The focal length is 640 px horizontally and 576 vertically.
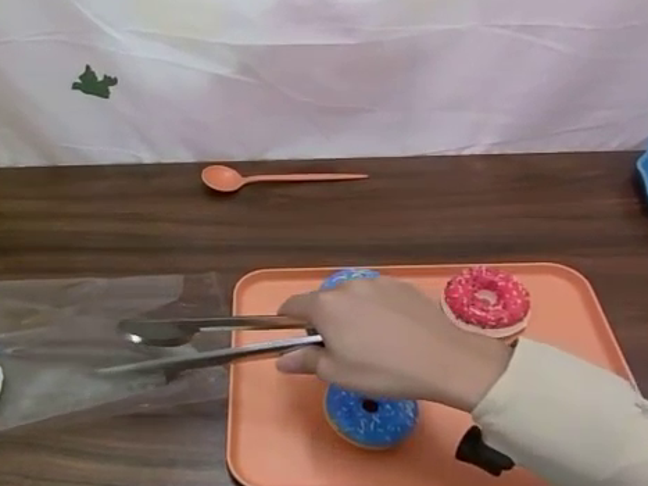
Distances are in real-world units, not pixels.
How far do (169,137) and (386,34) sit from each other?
0.257 meters

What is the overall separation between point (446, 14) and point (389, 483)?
43.7cm

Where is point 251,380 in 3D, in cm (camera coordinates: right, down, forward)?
(-6.0, 12.4, 52.2)

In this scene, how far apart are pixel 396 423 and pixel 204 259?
0.245 m

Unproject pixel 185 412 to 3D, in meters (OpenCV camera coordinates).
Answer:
(-0.108, 0.147, 0.493)

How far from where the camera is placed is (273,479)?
463mm

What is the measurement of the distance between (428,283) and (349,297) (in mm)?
177

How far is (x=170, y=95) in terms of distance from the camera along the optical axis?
25.22 inches

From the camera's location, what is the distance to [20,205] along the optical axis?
2.169 ft

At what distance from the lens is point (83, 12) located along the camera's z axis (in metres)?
0.552

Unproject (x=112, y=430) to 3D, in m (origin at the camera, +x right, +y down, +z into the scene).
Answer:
(-0.164, 0.163, 0.485)

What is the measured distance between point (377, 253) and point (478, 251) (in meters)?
0.093

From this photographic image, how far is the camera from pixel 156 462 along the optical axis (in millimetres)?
471

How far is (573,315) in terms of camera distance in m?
0.561

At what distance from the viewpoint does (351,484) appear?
0.459 metres

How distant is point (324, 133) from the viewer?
27.49 inches

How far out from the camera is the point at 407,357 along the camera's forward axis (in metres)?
0.376

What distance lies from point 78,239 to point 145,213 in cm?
7.6
